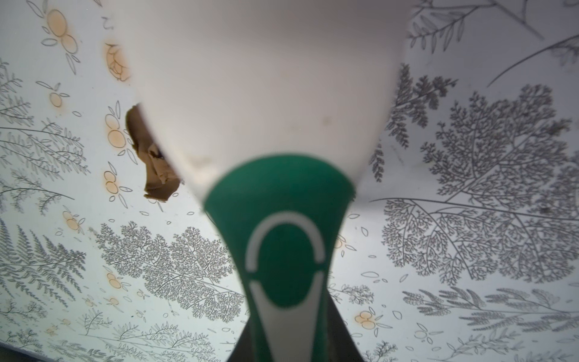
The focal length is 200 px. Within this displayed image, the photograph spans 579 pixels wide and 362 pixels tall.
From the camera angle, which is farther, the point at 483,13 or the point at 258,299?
the point at 483,13

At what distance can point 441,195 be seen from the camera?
112 millimetres

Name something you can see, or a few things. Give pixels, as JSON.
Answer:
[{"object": "white brush", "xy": [266, 93]}]

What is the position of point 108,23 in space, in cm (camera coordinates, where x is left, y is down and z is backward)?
(10.0, -8.0, -11.0)

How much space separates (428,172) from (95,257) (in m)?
0.264

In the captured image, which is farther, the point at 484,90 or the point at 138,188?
the point at 138,188

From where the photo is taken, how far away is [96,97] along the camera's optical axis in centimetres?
12.6

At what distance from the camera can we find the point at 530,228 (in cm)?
11.1

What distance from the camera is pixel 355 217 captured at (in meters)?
0.125

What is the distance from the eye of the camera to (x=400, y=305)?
143 mm

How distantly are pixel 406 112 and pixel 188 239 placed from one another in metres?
0.163

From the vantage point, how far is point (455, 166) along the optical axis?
0.107 meters

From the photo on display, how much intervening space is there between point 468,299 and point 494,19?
0.146 meters

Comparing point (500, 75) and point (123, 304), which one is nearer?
point (500, 75)

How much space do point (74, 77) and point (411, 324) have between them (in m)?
0.270

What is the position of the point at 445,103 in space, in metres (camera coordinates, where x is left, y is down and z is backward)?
(-0.074, -0.036, -0.098)

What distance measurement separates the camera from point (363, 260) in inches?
5.31

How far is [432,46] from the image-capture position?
91 mm
